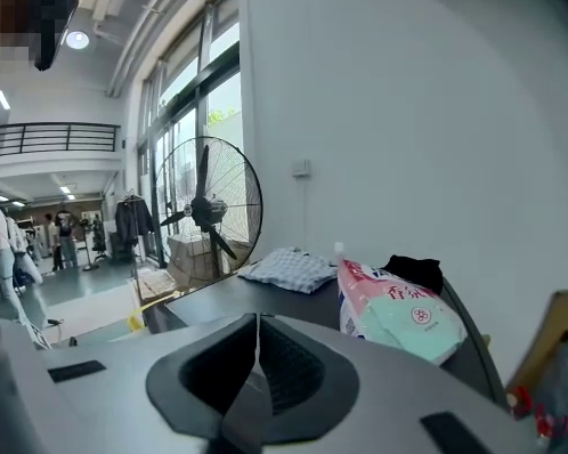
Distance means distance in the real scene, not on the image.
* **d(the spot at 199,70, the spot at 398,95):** 231.1 cm.
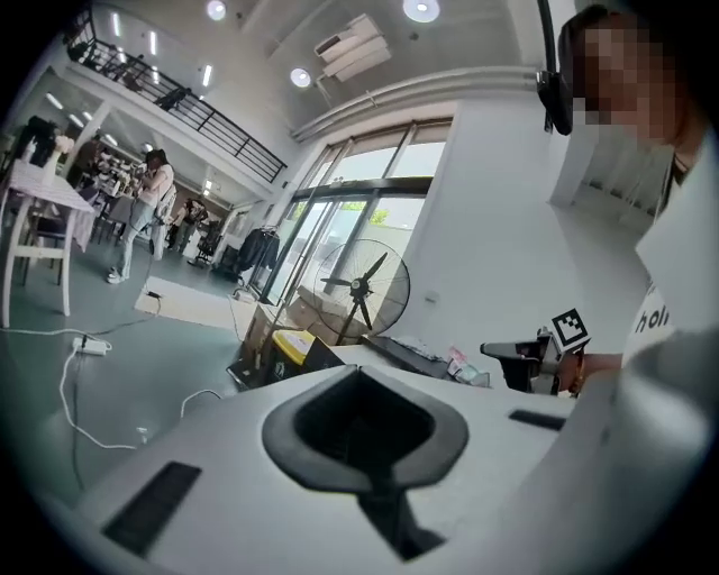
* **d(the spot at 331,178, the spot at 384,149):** 126.5 cm.
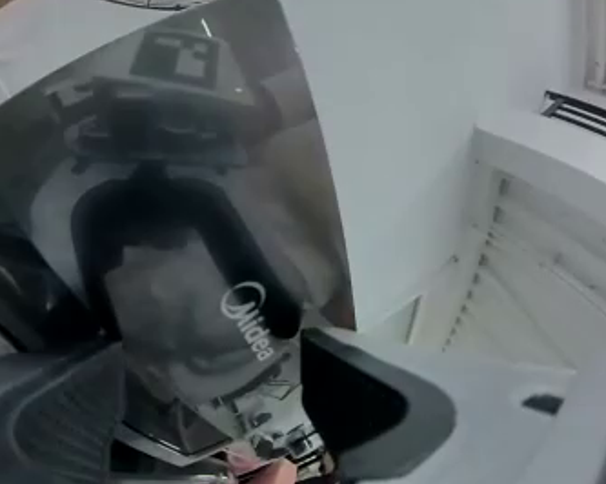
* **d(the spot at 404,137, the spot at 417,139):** 9.7 cm.
